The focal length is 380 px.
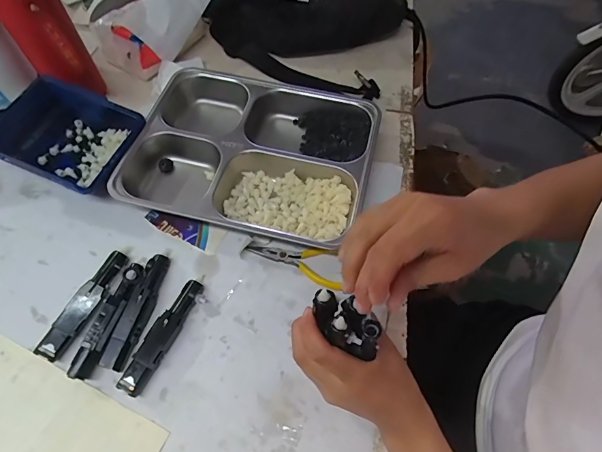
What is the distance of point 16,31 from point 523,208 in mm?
545

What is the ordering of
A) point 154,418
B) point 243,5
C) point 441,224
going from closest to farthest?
point 441,224, point 154,418, point 243,5

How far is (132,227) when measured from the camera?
0.436m

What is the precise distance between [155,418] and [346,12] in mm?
585

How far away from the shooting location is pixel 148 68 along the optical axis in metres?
0.521

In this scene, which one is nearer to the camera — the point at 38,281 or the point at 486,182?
the point at 38,281

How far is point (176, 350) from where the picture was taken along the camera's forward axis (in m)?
0.387

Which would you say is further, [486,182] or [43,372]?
[486,182]

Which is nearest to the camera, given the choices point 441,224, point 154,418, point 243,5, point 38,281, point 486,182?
point 441,224

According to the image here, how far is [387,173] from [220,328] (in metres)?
0.272

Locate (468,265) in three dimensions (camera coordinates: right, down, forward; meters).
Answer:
(0.115, 0.027, 0.261)

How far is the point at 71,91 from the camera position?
454 mm

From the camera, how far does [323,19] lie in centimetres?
57.4

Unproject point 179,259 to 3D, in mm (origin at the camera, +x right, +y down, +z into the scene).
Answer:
(-134, 37, 420)

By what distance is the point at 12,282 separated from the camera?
413mm

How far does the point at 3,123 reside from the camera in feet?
1.413

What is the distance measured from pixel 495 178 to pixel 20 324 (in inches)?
54.30

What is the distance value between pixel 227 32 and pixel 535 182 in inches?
17.86

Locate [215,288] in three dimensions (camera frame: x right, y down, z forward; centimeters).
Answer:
(-9.3, 6.8, 41.2)

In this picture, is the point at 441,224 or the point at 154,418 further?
the point at 154,418

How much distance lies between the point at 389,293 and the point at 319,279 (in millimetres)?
165

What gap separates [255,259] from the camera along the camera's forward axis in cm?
42.2

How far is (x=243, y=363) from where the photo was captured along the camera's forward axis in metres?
0.385
